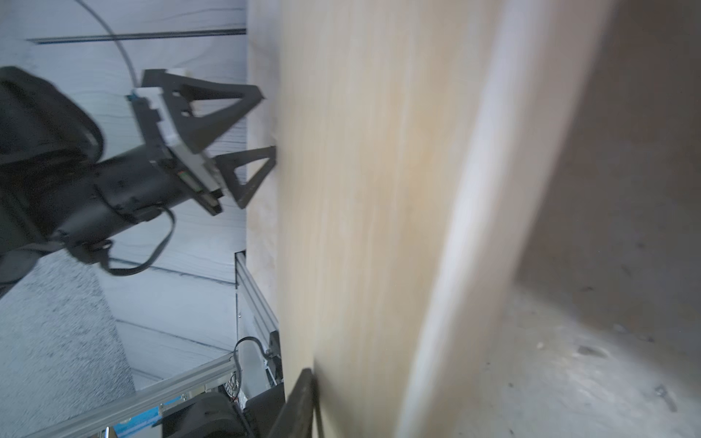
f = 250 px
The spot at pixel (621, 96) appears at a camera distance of 83 millimetres.
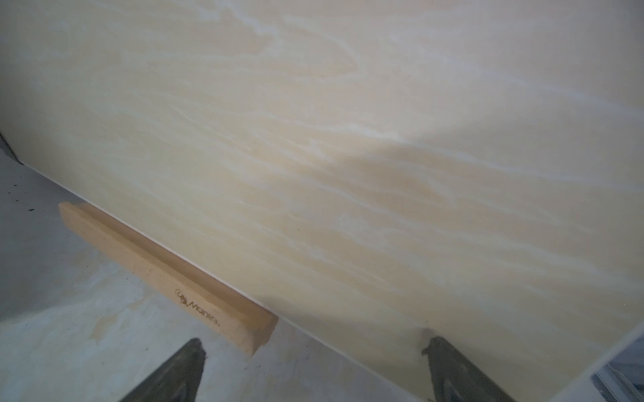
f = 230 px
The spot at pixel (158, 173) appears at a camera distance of 136 millimetres.
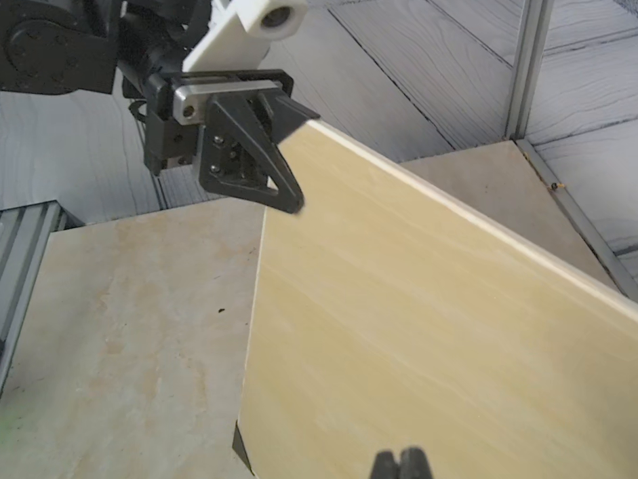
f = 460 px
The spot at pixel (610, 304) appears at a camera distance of 150 millimetres.
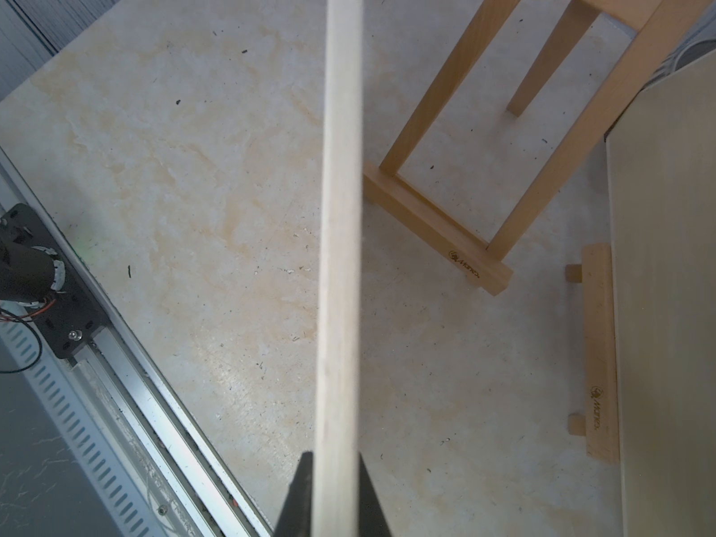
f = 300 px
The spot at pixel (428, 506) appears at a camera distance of 312 millimetres.
